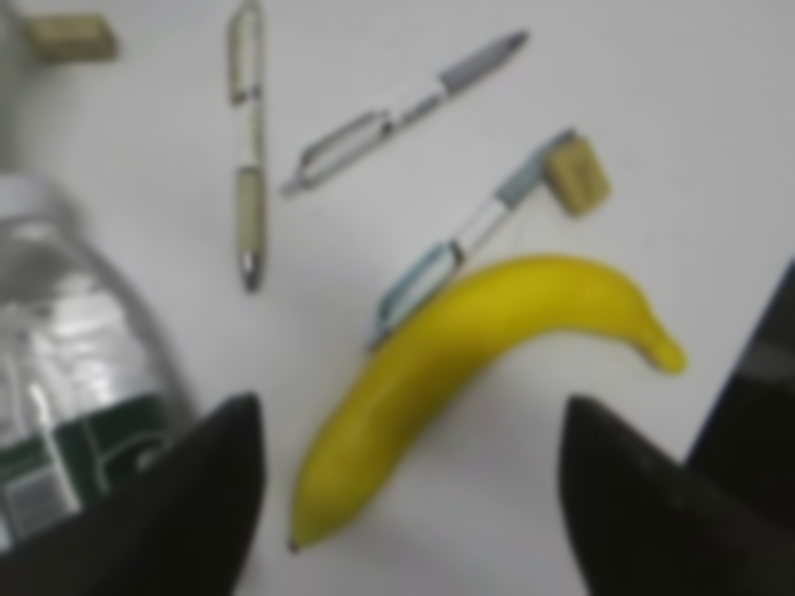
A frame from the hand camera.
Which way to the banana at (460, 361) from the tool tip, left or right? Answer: Right
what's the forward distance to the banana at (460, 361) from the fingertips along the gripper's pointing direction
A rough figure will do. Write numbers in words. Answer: One hundred seventeen millimetres
